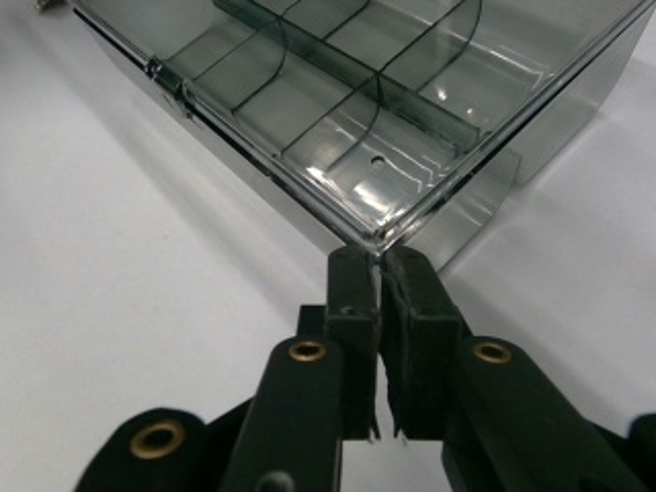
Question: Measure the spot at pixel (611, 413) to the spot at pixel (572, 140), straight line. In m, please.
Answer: 0.096 m

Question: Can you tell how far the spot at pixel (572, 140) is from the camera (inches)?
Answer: 6.5 in

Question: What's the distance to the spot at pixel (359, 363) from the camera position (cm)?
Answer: 7.2 cm

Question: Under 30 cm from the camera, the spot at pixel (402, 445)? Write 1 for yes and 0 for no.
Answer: 1

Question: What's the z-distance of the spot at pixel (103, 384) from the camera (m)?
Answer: 0.155 m

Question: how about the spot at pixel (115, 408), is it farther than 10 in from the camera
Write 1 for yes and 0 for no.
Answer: 0

